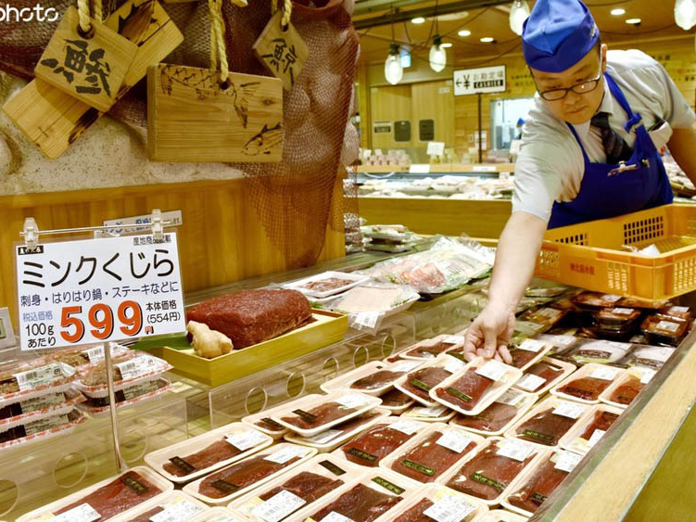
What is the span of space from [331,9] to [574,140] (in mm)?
1118

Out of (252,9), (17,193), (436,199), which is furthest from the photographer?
(436,199)

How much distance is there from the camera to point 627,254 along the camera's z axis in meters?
1.93

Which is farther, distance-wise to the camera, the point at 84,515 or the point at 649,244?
the point at 649,244

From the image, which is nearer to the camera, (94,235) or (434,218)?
(94,235)

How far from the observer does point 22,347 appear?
1.13 meters

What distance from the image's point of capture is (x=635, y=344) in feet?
6.73

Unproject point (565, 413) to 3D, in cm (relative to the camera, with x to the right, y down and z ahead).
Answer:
(54, 38, 156)

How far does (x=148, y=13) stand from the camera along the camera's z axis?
192 centimetres

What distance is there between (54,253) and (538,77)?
1.56 metres

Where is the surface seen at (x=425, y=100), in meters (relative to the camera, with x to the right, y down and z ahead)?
(1.73, -3.56, 13.99)

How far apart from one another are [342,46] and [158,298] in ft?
6.00

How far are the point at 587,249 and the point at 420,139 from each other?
41.1 ft

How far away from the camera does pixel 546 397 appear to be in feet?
5.63

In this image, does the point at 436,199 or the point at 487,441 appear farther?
the point at 436,199

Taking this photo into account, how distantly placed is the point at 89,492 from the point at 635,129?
7.18 ft

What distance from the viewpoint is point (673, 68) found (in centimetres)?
1079

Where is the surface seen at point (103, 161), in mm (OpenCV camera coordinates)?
(-806, -327, 2072)

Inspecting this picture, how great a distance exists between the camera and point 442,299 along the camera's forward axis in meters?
2.40

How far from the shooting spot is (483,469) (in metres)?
1.33

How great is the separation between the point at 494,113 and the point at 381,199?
757 centimetres

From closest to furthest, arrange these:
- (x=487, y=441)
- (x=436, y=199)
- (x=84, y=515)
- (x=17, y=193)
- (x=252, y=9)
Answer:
(x=84, y=515) → (x=487, y=441) → (x=17, y=193) → (x=252, y=9) → (x=436, y=199)

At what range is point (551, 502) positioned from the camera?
3.34ft
